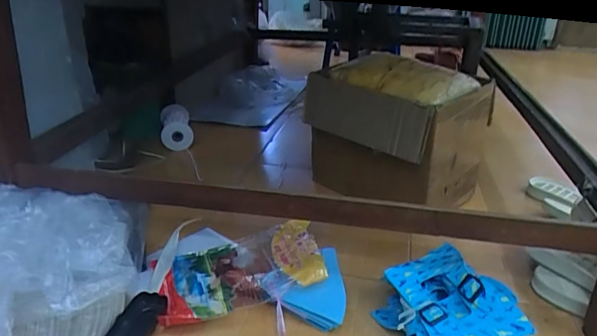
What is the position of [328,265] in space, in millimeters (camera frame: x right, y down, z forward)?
(47, 151, 718)

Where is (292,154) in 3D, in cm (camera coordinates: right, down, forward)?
(-1.5, -3.4, 117.0)

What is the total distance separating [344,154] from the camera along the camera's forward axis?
992 millimetres

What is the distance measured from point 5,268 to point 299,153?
27.84 inches

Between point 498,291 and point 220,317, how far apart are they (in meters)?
0.38

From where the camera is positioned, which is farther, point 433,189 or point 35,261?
point 433,189

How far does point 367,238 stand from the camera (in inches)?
34.95

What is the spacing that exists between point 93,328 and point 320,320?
0.31 m

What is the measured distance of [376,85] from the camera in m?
0.93

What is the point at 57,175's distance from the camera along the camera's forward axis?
70.9cm

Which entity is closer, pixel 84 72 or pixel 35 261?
pixel 35 261

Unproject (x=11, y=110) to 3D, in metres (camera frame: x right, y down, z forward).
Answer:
(-0.424, -0.086, 0.680)

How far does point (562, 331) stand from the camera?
0.67m

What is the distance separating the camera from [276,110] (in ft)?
5.45

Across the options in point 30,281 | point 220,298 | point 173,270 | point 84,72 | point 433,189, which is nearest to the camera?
point 30,281

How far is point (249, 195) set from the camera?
624 mm

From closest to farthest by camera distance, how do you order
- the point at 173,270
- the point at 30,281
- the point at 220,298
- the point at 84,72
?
the point at 30,281 < the point at 220,298 < the point at 173,270 < the point at 84,72

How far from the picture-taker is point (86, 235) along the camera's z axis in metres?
0.65

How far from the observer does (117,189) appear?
2.295 ft

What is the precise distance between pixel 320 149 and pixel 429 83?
0.27m

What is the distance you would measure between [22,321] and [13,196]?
197mm

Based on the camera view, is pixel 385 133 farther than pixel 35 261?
Yes

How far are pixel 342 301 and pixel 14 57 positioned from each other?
0.59 meters
